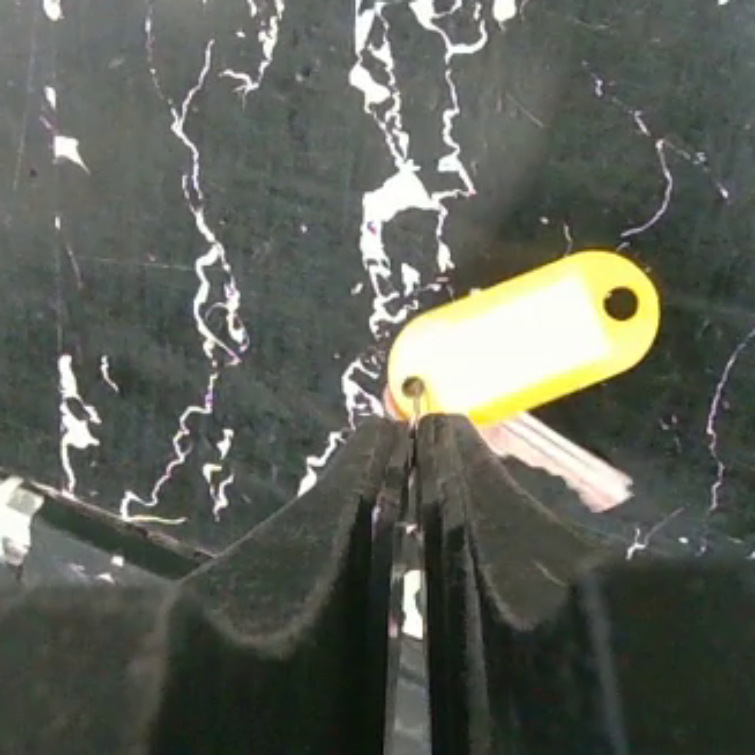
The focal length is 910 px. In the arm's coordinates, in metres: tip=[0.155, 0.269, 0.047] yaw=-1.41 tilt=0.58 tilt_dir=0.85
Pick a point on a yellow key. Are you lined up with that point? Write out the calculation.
Yellow key: pixel (566, 324)
Spot straight below the gripper: (411, 378)
Offset right in the picture ≈ 0.025 m
Offset up in the picture ≈ 0.010 m
Picture right, in the arm's axes = (cos(yaw), sin(yaw)) = (cos(-1.41), sin(-1.41)) = (0.160, -0.987)
Picture up, in the arm's axes = (-sin(yaw), cos(yaw)) = (0.987, 0.160)
Move = offset right × picture right + offset up × picture up = 0.025 × (0.160, -0.987) + 0.010 × (0.987, 0.160) = (0.014, -0.023) m
Target = tip + move = (0.155, 0.269) + (0.014, -0.023) = (0.169, 0.246) m
Length of the move = √(0.014² + (-0.023)²) = 0.027 m
Lined up (within 0.02 m)? 0.027 ≥ 0.02, so no
